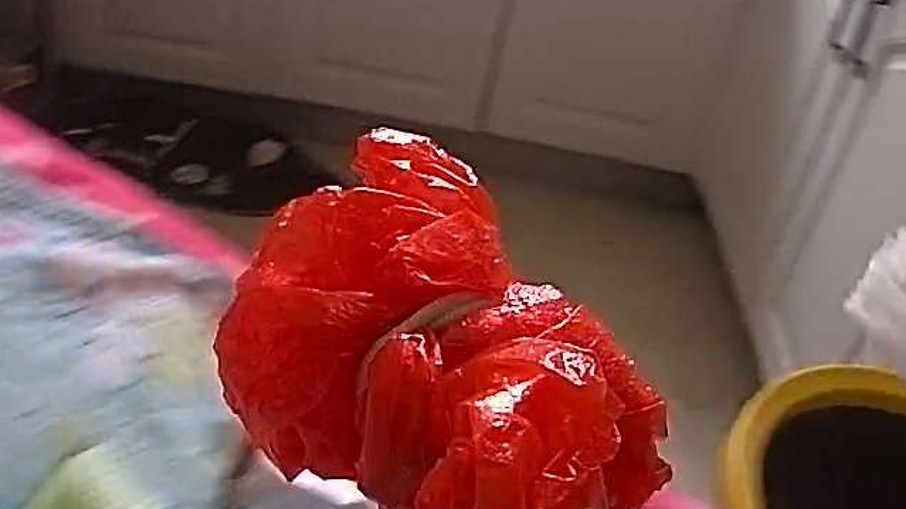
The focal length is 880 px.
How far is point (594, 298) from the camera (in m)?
1.44
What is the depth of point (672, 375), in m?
1.32
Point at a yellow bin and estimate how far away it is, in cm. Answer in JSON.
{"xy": [835, 464], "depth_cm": 57.0}
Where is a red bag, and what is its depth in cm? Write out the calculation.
Location: (386, 355)
Endpoints: (366, 493), (592, 315)
Apparent span = sqrt((592 - 366)^2 + (493 - 315)^2) = 288 px
Physical span: about 4.3 cm
Distance from the camera = focal length * physical span / apparent span = 880 * 4.3 / 288 = 13.1 cm
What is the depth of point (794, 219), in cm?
118.7
